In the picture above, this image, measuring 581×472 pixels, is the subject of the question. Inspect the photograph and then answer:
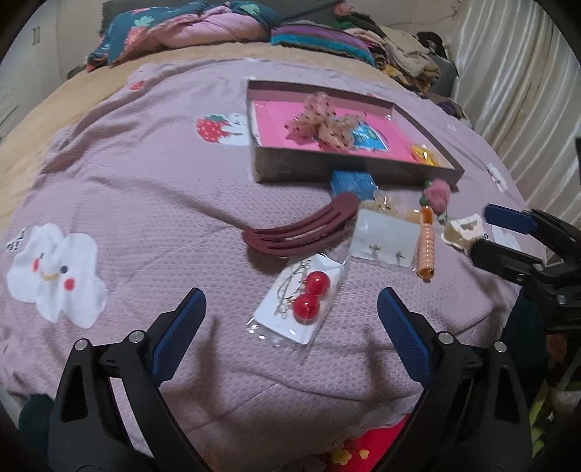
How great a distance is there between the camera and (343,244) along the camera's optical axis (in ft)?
0.606

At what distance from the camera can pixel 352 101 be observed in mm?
366

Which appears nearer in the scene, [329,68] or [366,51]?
[329,68]

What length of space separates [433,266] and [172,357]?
8.19 inches

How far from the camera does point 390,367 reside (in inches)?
5.09

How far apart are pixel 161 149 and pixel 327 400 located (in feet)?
0.968

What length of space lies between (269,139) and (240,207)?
0.118 m

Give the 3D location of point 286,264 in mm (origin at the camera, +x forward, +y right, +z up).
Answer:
(165, -3, -24)

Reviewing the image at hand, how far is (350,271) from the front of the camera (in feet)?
0.560

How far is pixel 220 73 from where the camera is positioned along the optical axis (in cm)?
39.7

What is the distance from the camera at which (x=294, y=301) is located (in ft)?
0.445

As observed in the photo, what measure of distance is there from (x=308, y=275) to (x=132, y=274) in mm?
135

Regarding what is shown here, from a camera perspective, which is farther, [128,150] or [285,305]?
[128,150]

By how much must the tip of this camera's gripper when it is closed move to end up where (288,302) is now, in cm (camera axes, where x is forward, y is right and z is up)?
(1.5, -0.1, -1.3)

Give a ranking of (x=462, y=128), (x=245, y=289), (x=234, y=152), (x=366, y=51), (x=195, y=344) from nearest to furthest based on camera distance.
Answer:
1. (x=195, y=344)
2. (x=245, y=289)
3. (x=234, y=152)
4. (x=462, y=128)
5. (x=366, y=51)

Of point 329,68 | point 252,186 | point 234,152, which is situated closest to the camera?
point 252,186

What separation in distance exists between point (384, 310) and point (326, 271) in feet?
0.224

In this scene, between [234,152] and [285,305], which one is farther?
[234,152]

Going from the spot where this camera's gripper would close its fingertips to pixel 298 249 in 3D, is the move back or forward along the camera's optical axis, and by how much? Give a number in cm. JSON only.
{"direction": "forward", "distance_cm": 3.4}

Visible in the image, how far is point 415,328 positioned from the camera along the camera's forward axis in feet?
0.240

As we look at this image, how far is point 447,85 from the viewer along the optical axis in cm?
126.7

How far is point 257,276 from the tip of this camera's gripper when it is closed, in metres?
0.034

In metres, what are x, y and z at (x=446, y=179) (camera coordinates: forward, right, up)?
(0.256, 0.223, 0.074)

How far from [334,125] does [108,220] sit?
28.2 cm

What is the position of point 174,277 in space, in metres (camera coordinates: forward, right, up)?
(0.143, -0.083, -0.032)

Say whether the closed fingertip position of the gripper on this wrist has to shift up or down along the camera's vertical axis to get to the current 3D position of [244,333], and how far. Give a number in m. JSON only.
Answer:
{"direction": "down", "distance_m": 0.030}

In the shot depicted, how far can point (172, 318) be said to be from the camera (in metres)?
0.079
